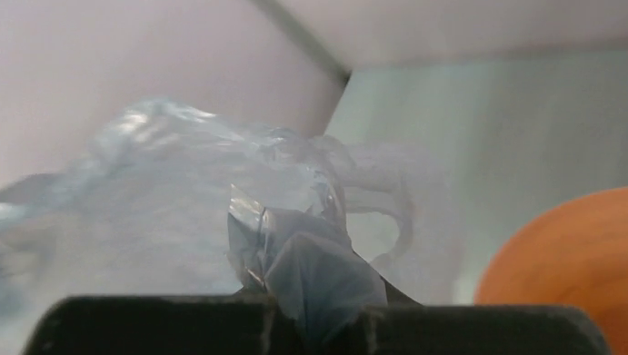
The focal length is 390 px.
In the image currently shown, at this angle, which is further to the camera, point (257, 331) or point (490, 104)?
point (490, 104)

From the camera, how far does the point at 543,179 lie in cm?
55.7

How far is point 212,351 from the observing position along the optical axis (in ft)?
0.101

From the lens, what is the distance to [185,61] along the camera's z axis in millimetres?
773

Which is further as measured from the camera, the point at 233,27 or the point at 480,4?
the point at 233,27

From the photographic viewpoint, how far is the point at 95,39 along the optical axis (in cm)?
67.0

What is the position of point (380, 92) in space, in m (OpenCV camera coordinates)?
(0.150, -0.192, 0.880)

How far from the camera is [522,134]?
609 millimetres

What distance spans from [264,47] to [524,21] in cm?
52.1

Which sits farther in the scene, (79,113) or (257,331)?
(79,113)

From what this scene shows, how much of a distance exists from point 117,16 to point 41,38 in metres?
0.124

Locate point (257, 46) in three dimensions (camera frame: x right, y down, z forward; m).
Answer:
(-0.124, -0.289, 0.869)

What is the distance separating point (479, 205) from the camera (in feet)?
1.984

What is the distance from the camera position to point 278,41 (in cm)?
90.2

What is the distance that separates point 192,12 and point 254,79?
182mm

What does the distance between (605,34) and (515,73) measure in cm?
13.4

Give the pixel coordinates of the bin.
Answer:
(617, 281)

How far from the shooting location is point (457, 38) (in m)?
0.733
